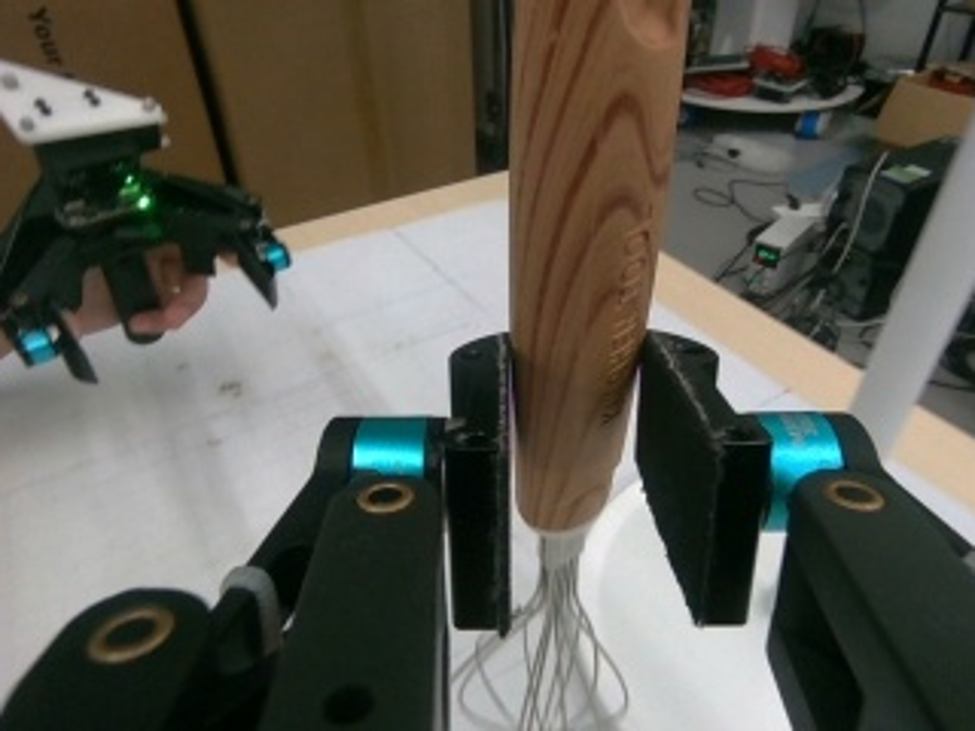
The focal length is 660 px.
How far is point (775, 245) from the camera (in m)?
1.693
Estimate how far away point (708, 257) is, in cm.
194.5
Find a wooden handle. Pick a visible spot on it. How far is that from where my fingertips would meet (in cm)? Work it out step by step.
Where the fingertips would meet: pixel (560, 403), depth ≈ 11.2 cm
Wooden handle: pixel (595, 47), depth ≈ 7.5 cm
Forward = object depth - fingertip depth = 7.5 - 11.2 = -3.7 cm
Right of the fingertips ≈ 0.1 cm
Down from the fingertips ≈ -4.3 cm
Straight-line distance = sqrt(forward^2 + right^2 + down^2) = sqrt((-3.7)^2 + 0.1^2 + (-4.3)^2) = 5.7 cm
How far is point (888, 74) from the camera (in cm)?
278.0
